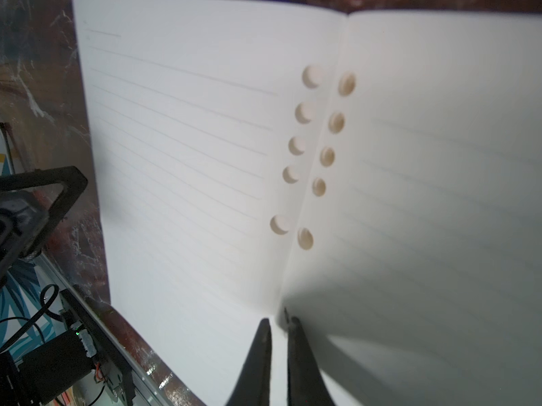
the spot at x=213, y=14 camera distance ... 3 inches
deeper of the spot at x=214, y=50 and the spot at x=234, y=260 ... The spot at x=234, y=260
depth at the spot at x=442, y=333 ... 3 inches
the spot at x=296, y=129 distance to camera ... 3 inches
